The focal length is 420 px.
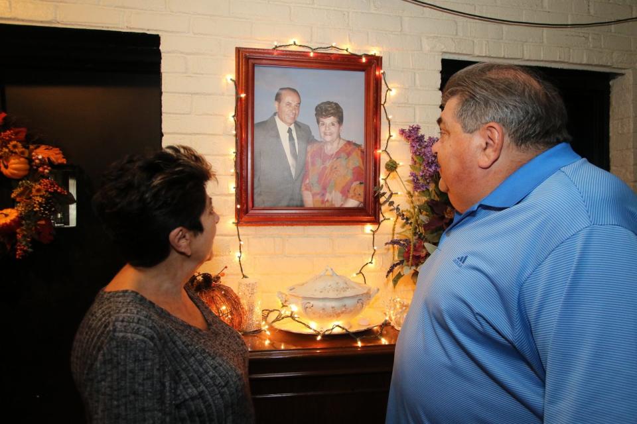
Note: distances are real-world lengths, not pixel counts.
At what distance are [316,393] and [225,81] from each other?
4.47 ft

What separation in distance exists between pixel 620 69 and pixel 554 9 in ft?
1.71

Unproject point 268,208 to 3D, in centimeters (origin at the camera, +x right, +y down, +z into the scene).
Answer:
(-23, -2, 190)

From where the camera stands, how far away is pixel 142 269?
1.09 metres

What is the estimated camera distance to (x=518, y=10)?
213 centimetres

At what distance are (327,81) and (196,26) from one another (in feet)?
2.05

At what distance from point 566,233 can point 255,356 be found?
1106 mm

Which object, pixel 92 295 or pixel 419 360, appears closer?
pixel 419 360

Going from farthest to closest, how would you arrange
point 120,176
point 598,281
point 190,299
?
point 190,299, point 120,176, point 598,281

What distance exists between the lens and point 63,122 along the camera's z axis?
1.95 m

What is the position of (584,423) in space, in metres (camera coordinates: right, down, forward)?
(0.46, 0.37, 0.72)

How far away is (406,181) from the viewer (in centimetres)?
202

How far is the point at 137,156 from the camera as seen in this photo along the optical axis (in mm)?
1077

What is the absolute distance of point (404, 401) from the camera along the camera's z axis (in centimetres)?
112

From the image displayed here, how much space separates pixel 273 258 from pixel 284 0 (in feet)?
3.88

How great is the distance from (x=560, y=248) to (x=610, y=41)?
2066mm

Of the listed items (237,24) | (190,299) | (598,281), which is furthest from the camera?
(237,24)

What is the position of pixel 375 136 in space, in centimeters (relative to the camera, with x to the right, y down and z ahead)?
(27, -36, 199)

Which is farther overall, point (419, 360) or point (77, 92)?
point (77, 92)

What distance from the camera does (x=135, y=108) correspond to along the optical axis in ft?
6.61

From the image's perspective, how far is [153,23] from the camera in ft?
5.97

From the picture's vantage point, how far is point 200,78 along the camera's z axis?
6.07 ft

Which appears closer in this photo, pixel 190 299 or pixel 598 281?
pixel 598 281
